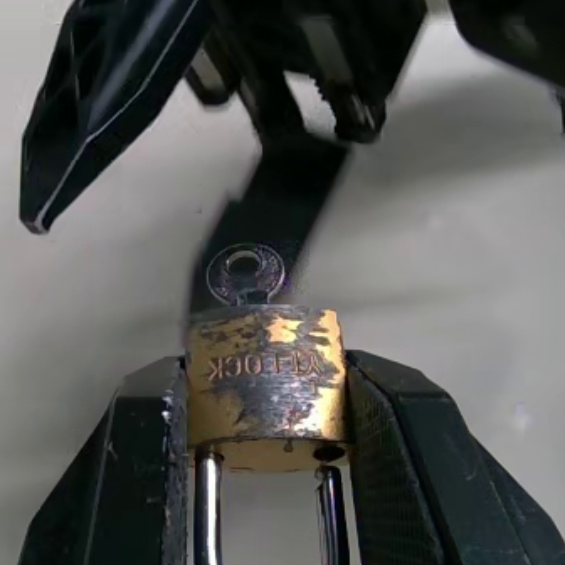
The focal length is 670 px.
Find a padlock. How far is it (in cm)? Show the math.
Pixel: (266, 372)
Opposite edges: (266, 304), (270, 471)
Size in pixels = √((270 − 266)² + (471 − 304)²) = 167 px
Physical size ≈ 2.4 cm
Distance = focal length × physical size ÷ size in pixels = 670 × 2.4 ÷ 167 = 9.6 cm
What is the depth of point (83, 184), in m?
0.104
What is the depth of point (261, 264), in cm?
11.6
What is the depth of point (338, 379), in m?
0.094
